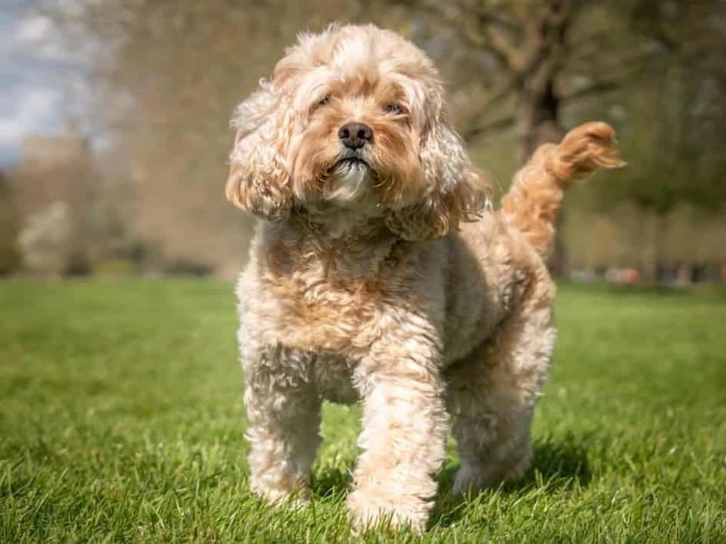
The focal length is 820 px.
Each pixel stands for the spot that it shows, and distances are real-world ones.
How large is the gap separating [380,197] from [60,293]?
21.7 metres

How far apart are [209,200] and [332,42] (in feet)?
81.7

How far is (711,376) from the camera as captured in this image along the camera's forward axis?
24.8ft

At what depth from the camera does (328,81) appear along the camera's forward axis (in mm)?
3126

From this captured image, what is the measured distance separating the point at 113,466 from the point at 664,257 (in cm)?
4436

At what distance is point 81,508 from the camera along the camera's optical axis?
3019 millimetres

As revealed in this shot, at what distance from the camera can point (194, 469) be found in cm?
360

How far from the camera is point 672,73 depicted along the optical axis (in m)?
19.5

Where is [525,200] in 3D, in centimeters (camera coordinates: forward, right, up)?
(445, 88, 39)

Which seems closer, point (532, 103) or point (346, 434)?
point (346, 434)

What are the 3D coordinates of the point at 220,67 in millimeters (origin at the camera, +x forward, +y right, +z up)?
(16505, -2860, 4109)

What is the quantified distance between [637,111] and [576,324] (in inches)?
473

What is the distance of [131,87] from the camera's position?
1941 centimetres

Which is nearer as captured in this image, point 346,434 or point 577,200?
point 346,434

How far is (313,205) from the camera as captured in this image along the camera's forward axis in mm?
3203

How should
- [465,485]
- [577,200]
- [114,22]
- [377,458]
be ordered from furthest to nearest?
[577,200], [114,22], [465,485], [377,458]

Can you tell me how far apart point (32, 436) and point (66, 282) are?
1101 inches

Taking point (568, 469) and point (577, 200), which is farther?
point (577, 200)

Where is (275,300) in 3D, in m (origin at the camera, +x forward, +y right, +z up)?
(3.21, -0.34, -0.11)

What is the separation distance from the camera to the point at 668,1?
1770cm

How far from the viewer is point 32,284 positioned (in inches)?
1136

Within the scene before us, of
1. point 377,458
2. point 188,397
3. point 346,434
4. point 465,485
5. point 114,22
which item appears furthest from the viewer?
point 114,22

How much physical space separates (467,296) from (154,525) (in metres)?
1.59
